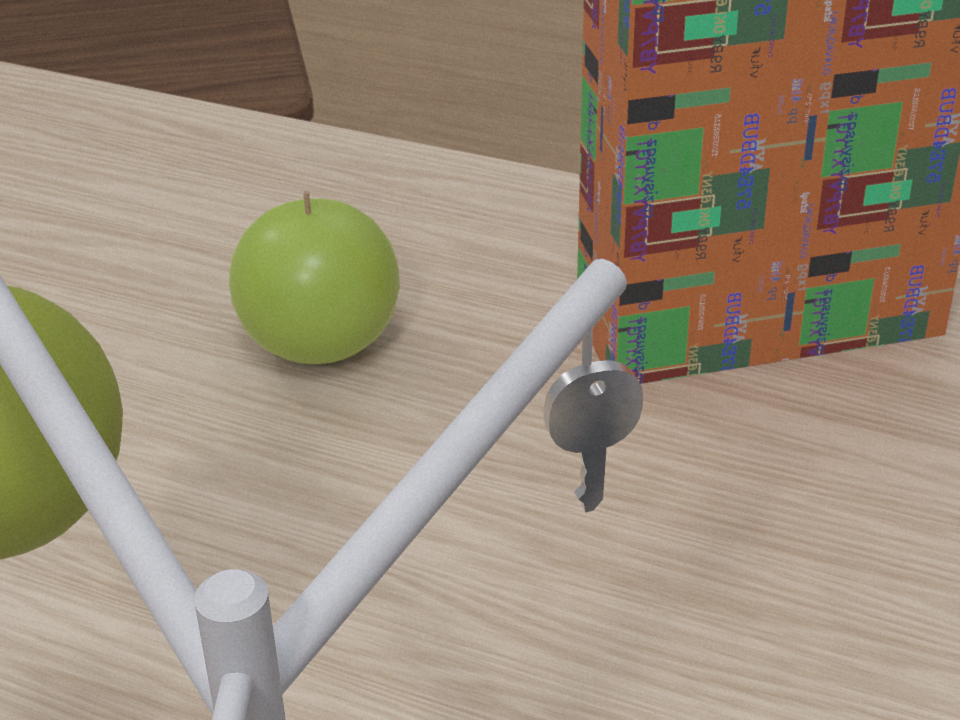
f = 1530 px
The range from the camera to the key seen at [593, 418] is 0.343 m.
The point at [263, 703] sits 0.263 m from the camera.
Measured from the camera, the point at [857, 183] is 0.626 m away.
Comparing the point at [117, 395] and the point at [385, 400], the more distant object is the point at [385, 400].
Along the camera's viewing axis, the point at [26, 356] is 0.308 m out.
